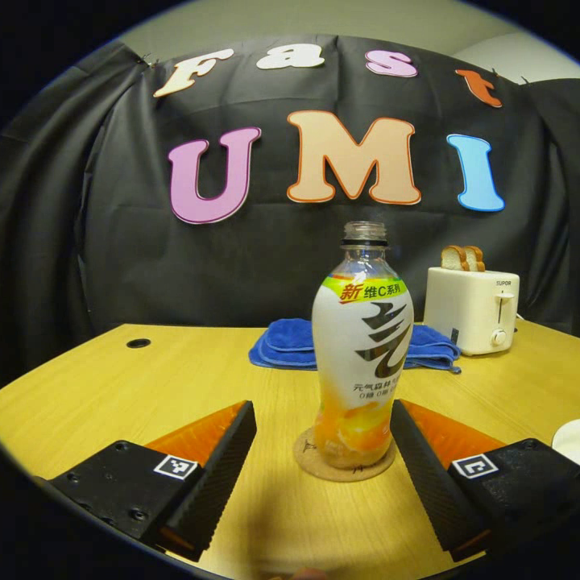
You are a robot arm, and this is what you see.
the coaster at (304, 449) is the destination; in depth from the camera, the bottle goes farther
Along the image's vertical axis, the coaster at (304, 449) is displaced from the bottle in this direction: down.
